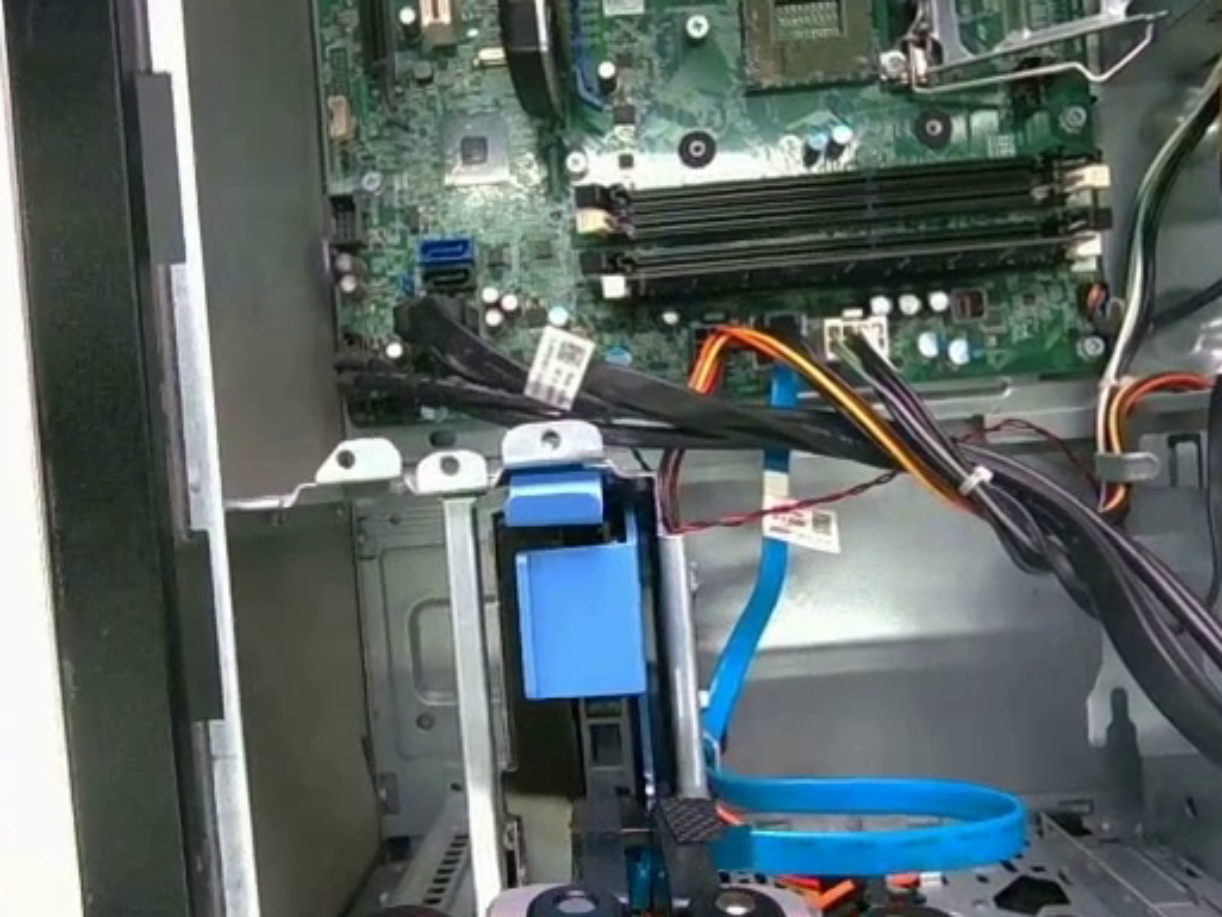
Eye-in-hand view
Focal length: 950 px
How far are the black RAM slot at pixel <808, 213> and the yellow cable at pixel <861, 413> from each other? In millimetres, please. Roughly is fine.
About 79 millimetres, straight-line.

